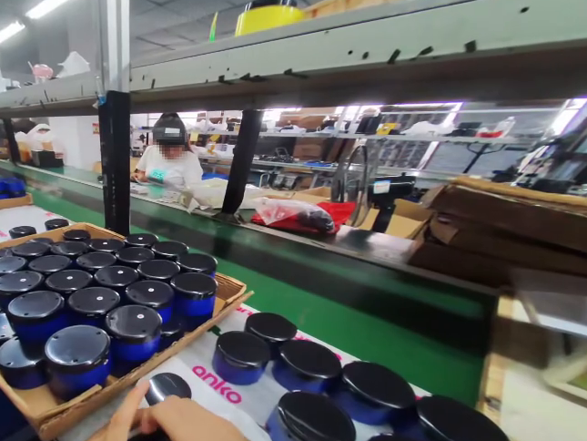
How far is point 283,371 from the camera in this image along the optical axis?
32.2 cm

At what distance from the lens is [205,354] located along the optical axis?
0.327 m

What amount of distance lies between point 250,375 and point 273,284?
0.316 m

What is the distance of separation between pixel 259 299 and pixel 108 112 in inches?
19.96

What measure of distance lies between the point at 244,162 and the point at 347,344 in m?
0.668

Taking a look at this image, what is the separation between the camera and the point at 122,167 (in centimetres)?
48.8

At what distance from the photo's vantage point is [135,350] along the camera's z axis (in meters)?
0.237

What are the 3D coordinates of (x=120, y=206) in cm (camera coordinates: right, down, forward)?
(-32.3, -5.0, 51.0)

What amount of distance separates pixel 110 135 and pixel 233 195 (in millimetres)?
494

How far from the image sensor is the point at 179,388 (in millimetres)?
257

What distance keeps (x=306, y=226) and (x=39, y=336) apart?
805 millimetres

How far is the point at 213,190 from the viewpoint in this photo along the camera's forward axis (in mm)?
1054

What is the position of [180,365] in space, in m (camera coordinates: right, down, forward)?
(-0.111, 0.219, 0.287)

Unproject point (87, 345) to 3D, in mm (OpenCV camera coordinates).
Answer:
(-162, 142, 186)

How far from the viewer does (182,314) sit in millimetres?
316

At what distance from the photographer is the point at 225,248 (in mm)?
962

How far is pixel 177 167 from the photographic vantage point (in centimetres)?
153.4
